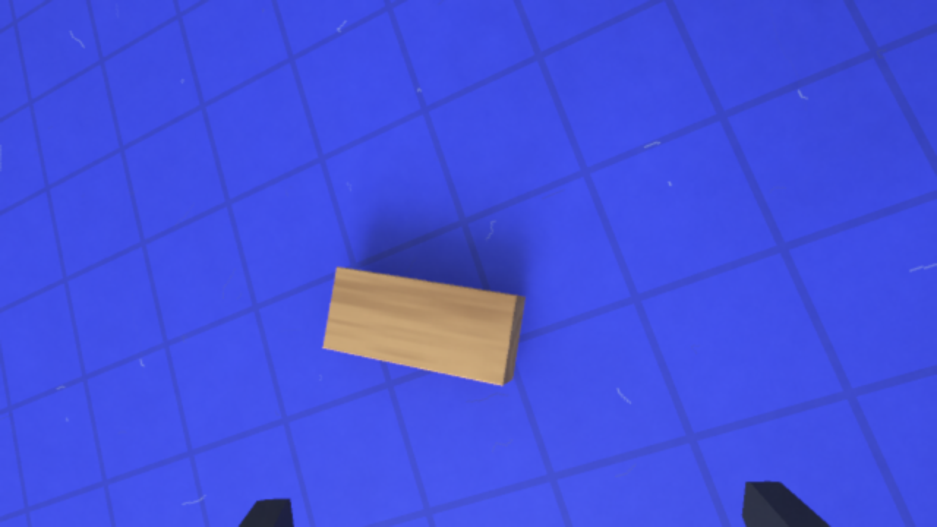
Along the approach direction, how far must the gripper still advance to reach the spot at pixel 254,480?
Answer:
0.092 m
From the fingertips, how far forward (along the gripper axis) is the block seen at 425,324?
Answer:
0.075 m
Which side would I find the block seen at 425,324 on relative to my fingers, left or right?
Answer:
Left
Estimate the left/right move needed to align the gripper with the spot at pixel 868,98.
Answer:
Right: 0.117 m
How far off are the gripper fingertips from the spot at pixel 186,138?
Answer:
0.217 m
